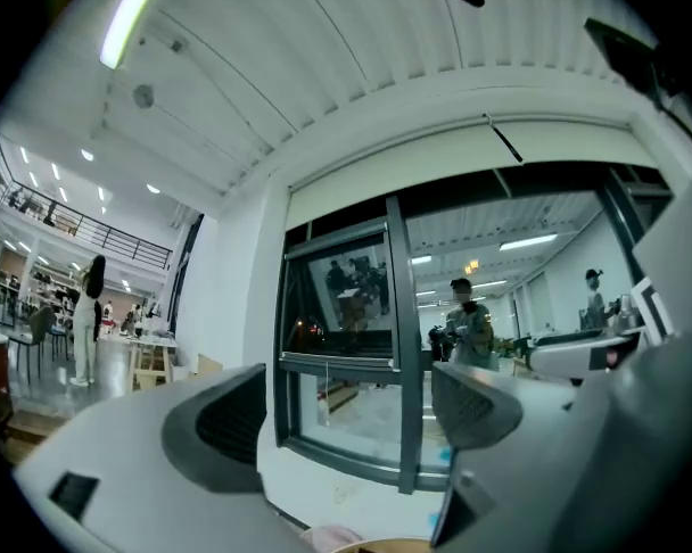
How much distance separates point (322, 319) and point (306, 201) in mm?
937

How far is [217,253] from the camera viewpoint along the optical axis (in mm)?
1537

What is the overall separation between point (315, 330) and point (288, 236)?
82.7cm

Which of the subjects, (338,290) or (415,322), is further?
(338,290)

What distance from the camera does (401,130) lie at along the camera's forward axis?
38.10 inches

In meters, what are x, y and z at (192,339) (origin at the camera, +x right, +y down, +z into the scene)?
(-1.659, 0.668, 1.425)

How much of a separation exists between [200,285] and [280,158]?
1.592 meters

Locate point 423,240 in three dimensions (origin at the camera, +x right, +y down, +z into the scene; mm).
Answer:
(1430, -668, 2961)

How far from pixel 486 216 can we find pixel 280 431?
3576 mm

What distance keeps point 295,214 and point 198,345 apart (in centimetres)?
156.7

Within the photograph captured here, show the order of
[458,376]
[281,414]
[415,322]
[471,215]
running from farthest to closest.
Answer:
[471,215]
[281,414]
[415,322]
[458,376]

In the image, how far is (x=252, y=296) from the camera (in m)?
1.043

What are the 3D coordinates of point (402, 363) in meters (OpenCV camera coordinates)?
(0.253, 0.391, 0.696)

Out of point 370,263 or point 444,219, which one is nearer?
point 370,263

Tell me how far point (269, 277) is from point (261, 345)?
480 millimetres

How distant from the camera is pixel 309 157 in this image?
1.214 m

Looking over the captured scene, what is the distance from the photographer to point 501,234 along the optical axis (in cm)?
251.4

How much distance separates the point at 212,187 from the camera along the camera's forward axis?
1679 millimetres

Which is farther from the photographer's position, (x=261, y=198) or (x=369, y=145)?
(x=261, y=198)

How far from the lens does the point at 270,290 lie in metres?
1.173

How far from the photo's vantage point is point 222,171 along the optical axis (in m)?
1.499

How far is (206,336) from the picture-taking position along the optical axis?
1.231m

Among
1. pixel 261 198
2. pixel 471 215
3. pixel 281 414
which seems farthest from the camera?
pixel 471 215
